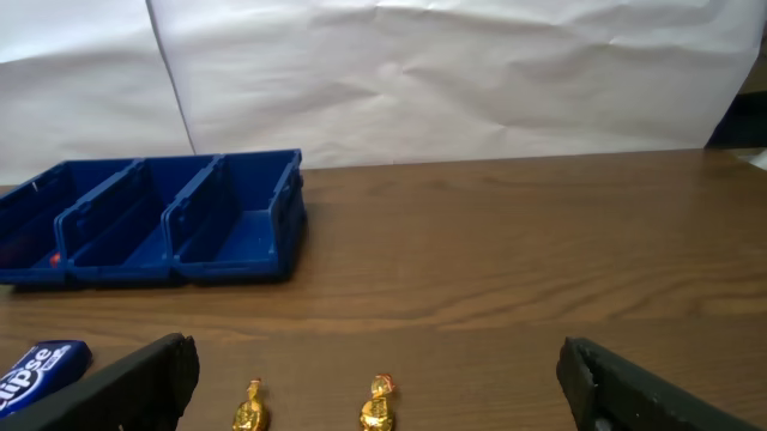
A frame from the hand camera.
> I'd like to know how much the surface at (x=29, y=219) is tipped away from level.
88°
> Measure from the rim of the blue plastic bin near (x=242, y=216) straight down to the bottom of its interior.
3.1 inches
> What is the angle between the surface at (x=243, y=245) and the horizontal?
1°
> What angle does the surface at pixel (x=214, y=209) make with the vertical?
3°
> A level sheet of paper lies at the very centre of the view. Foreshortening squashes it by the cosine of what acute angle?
60°
